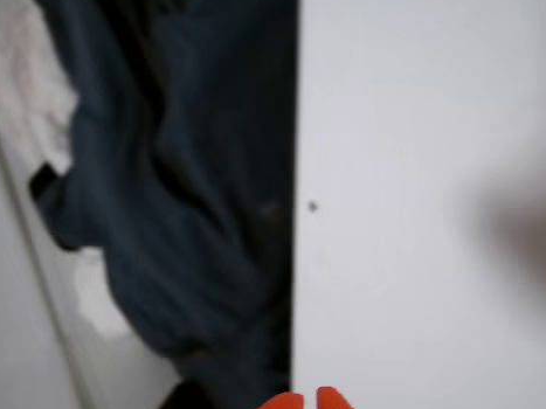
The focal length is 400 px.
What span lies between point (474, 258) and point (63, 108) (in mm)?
795

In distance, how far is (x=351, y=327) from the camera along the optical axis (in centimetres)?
27.6

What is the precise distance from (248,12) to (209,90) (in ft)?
0.238

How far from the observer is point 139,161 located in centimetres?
45.3

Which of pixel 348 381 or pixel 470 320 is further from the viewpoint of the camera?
pixel 348 381

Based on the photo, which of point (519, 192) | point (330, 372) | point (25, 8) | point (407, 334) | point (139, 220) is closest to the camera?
point (519, 192)

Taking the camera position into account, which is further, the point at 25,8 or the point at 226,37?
the point at 25,8

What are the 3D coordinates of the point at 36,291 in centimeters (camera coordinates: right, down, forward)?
(-59.5, 21.9, 106.2)

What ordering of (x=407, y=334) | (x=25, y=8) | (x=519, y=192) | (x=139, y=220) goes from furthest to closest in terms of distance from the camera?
(x=25, y=8) > (x=139, y=220) > (x=407, y=334) > (x=519, y=192)

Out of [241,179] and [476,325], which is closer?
[476,325]

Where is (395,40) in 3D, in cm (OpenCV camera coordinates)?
(5.6, -7.5, 18.2)

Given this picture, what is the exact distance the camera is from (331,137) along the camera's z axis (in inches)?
9.48

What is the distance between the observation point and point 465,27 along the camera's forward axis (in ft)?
0.502

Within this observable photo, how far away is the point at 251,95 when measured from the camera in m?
0.339

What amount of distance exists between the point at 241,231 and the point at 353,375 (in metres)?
0.191

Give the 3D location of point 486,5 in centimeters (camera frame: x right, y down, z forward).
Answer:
(7.8, -7.3, 14.4)

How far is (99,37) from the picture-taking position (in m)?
0.424

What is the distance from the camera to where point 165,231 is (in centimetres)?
47.7

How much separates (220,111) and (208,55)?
1.85 inches

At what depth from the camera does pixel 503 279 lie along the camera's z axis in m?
0.167

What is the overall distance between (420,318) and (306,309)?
119 mm

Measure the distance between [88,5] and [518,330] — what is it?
1.504 ft

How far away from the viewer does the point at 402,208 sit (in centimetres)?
20.6
